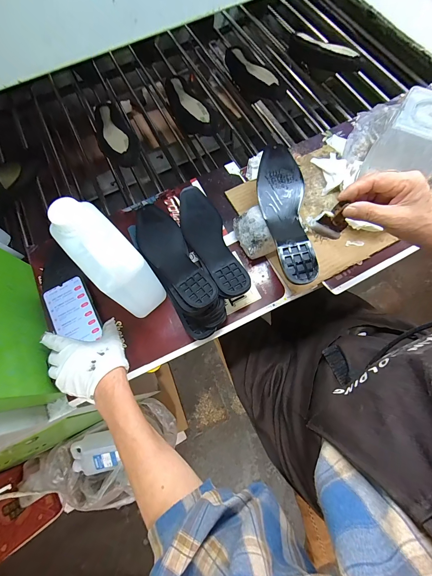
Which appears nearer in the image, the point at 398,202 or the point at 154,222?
the point at 398,202

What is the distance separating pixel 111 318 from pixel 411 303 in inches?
55.11

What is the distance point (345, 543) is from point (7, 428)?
0.42 metres

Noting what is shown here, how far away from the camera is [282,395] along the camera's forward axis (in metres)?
0.48

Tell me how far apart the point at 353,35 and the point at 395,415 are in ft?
3.61

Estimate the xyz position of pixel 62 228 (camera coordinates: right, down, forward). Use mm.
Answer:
(-191, -74, 321)

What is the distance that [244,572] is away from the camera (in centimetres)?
17.7

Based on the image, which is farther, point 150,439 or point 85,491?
point 85,491

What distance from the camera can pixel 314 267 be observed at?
392mm

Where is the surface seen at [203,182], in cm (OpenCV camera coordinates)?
(-2.7, -22.9, 55.8)

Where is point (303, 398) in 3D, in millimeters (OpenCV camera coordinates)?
(142, 178, 417)

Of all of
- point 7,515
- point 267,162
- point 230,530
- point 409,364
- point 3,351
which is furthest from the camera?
point 7,515

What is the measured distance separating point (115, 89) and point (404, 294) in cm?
159.9

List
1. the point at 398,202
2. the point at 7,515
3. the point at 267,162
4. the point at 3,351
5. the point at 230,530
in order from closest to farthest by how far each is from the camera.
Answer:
the point at 230,530, the point at 398,202, the point at 3,351, the point at 267,162, the point at 7,515

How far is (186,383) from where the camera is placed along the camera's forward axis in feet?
3.77

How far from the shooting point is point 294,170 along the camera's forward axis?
0.46m

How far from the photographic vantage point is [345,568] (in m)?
0.13

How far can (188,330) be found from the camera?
433mm

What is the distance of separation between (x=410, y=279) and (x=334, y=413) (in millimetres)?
1283

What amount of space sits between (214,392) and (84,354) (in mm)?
870

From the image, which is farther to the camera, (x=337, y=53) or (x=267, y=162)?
(x=337, y=53)

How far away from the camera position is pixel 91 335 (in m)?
0.44

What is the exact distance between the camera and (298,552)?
0.25 metres
